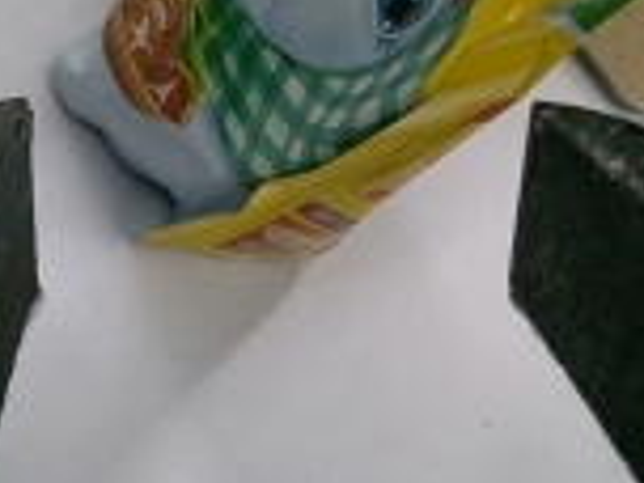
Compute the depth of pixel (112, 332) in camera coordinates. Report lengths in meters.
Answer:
0.185 m
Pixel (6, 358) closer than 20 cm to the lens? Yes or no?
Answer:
yes
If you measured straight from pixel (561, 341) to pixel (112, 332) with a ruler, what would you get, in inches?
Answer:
4.1 in
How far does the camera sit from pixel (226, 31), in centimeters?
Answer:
16.0 cm
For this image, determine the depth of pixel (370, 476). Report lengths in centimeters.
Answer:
21.3 cm
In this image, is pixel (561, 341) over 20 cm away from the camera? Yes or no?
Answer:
no
